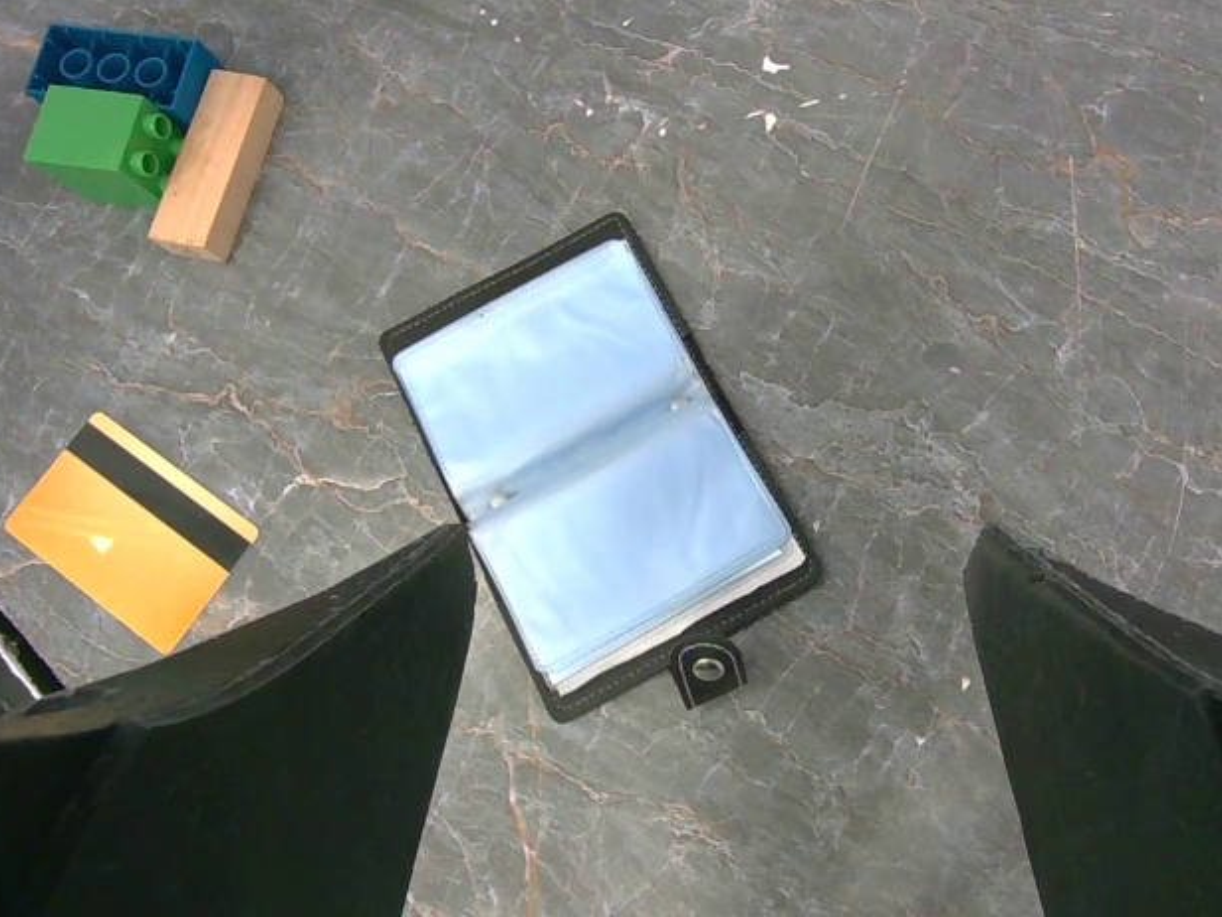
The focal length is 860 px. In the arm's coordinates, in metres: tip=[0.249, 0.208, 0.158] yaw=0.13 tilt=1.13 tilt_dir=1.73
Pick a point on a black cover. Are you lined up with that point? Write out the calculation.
Black cover: at (566, 707)
Spot straight below the gripper: (744, 596)
Gap right in the picture ≈ -0.061 m
Gap up in the picture ≈ -0.037 m
Picture right, in the arm's axes = (cos(yaw), sin(yaw)) = (cos(0.13), sin(0.13)) = (0.992, 0.130)
Picture up, in the arm's axes = (-sin(yaw), cos(yaw)) = (-0.130, 0.992)
Move = gap right × picture right + gap up × picture up = -0.061 × (0.992, 0.130) + (-0.037) × (-0.130, 0.992) = (-0.056, -0.045) m
New position = tip + move = (0.249, 0.208) + (-0.056, -0.045) = (0.193, 0.163) m
Distance to move = √((-0.056)² + (-0.045)²) = 0.072 m
Lined up (within 0.02 m)? 0.072 ≥ 0.02, so no
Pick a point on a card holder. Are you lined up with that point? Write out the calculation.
Card holder: at (635, 530)
Spot straight below the gripper: (744, 596)
Gap right in the picture ≈ -0.037 m
Gap up in the picture ≈ 0.022 m
Picture right, in the arm's axes = (cos(yaw), sin(yaw)) = (cos(0.13), sin(0.13)) = (0.992, 0.130)
Picture up, in the arm's axes = (-sin(yaw), cos(yaw)) = (-0.130, 0.992)
Move = gap right × picture right + gap up × picture up = -0.037 × (0.992, 0.130) + 0.022 × (-0.130, 0.992) = (-0.040, 0.017) m
New position = tip + move = (0.249, 0.208) + (-0.040, 0.017) = (0.209, 0.225) m
Distance to move = √((-0.040)² + 0.017²) = 0.043 m
Lined up (within 0.02 m)? 0.043 ≥ 0.02, so no
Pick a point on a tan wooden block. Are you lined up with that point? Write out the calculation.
Tan wooden block: at (215, 173)
Spot straight below the gripper: (744, 596)
Gap right in the picture ≈ -0.205 m
Gap up in the picture ≈ 0.160 m
Picture right, in the arm's axes = (cos(yaw), sin(yaw)) = (cos(0.13), sin(0.13)) = (0.992, 0.130)
Picture up, in the arm's axes = (-sin(yaw), cos(yaw)) = (-0.130, 0.992)
Move = gap right × picture right + gap up × picture up = -0.205 × (0.992, 0.130) + 0.160 × (-0.130, 0.992) = (-0.224, 0.132) m
New position = tip + move = (0.249, 0.208) + (-0.224, 0.132) = (0.025, 0.340) m
Distance to move = √((-0.224)² + 0.132²) = 0.260 m
Lined up (within 0.02 m)? 0.260 ≥ 0.02, so no
